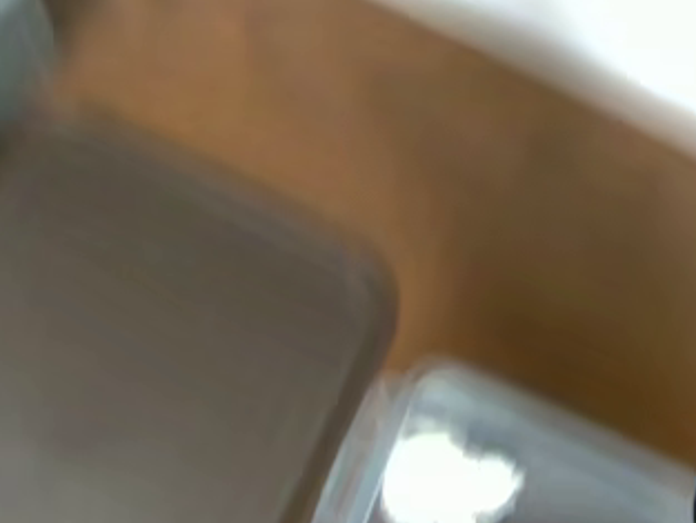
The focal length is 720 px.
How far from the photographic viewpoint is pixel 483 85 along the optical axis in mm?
582

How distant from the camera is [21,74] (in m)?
0.487

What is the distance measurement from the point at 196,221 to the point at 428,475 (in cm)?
22.5

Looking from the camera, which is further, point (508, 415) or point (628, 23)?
point (628, 23)

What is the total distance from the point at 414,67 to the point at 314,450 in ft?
1.005

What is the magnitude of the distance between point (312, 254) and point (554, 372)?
189mm

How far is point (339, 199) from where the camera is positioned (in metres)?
0.525

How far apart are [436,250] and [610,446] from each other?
17.8cm

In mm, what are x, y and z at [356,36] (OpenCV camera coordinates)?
(7, -181, 574)

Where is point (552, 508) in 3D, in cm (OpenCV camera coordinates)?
(13.3, 16.0, 47.7)

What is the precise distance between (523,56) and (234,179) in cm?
26.9

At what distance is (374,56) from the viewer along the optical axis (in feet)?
1.872

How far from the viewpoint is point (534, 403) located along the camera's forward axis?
0.500 m

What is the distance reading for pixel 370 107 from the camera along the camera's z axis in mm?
556

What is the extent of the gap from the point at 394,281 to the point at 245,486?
0.169m

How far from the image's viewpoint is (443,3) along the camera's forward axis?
0.592 meters

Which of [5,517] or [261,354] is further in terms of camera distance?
[261,354]

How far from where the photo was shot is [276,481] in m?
0.451

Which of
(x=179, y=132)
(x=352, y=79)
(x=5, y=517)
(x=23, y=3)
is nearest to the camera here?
(x=5, y=517)

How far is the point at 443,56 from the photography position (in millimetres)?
584

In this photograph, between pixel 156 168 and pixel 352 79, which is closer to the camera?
pixel 156 168

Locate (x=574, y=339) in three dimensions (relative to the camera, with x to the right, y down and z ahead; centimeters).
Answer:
(16.3, 5.5, 52.4)

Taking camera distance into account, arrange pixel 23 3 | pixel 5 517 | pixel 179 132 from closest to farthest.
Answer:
1. pixel 5 517
2. pixel 23 3
3. pixel 179 132
